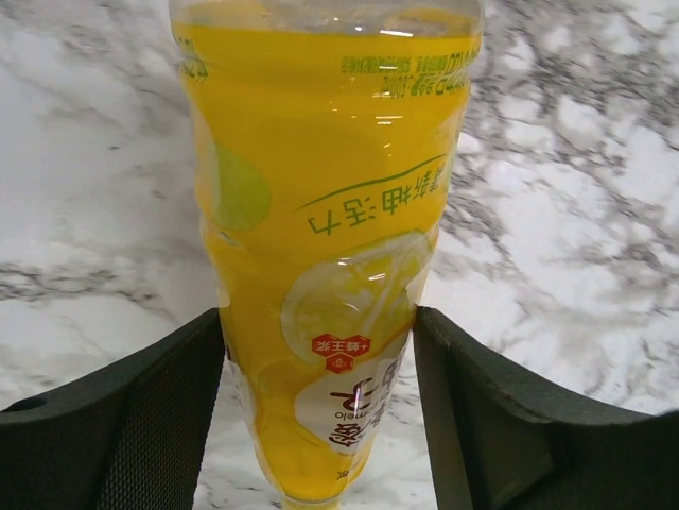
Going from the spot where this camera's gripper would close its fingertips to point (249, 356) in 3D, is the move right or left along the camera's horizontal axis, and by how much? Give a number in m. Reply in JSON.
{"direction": "left", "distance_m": 0.018}

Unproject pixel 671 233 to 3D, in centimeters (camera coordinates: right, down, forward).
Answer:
(22.5, -1.5, 30.8)

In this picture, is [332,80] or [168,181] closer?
[332,80]

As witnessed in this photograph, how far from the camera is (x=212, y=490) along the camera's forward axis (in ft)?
0.85

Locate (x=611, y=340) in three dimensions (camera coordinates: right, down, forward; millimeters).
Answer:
(193, 61, 323)

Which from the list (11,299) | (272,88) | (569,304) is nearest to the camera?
(272,88)

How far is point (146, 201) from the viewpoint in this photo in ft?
0.66

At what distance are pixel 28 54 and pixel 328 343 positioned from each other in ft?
0.52

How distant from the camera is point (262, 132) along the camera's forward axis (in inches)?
3.57

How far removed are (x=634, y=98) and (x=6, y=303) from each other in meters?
0.34

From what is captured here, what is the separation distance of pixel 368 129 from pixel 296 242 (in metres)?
0.03

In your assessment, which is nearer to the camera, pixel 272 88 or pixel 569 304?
pixel 272 88

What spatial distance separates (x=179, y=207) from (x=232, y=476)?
0.517ft

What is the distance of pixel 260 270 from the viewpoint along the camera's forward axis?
0.353ft

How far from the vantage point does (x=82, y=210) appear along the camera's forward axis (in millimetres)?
194

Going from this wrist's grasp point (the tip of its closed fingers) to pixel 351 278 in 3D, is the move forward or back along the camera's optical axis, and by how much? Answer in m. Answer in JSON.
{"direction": "back", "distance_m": 0.040}

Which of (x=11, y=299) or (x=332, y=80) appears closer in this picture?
(x=332, y=80)

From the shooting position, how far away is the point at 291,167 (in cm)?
9.5

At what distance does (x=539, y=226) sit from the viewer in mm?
272

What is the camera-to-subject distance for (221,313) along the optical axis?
0.13 meters

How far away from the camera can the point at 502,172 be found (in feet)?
0.83

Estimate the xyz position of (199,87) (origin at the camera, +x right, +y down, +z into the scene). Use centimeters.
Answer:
(-2.7, -3.3, 9.1)

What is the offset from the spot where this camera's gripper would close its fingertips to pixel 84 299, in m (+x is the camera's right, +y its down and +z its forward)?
(-0.108, -0.001, 0.057)

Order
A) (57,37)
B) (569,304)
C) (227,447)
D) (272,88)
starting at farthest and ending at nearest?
(569,304) → (227,447) → (57,37) → (272,88)

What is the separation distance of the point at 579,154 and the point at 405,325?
19.5 cm

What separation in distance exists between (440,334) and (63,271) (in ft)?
0.55

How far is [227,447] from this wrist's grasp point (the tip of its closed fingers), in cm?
14.6
